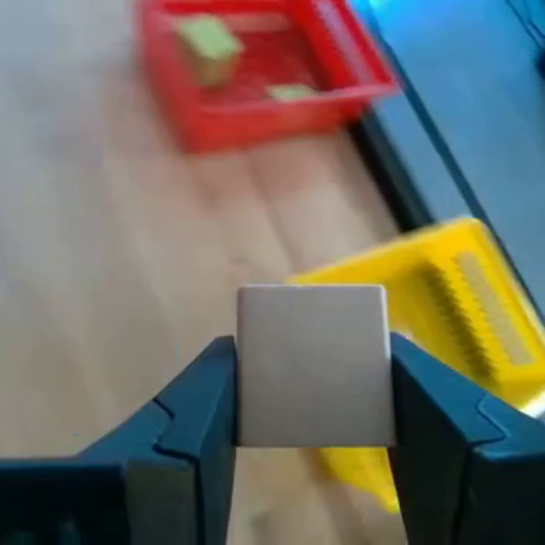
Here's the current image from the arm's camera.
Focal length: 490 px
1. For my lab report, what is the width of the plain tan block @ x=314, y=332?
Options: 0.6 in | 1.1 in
1.1 in
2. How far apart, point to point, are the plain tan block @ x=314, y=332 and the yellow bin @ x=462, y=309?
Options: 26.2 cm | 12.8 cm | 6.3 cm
26.2 cm
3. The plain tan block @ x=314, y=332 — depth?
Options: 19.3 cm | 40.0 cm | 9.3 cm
9.3 cm
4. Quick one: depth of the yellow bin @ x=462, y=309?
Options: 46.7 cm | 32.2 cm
32.2 cm
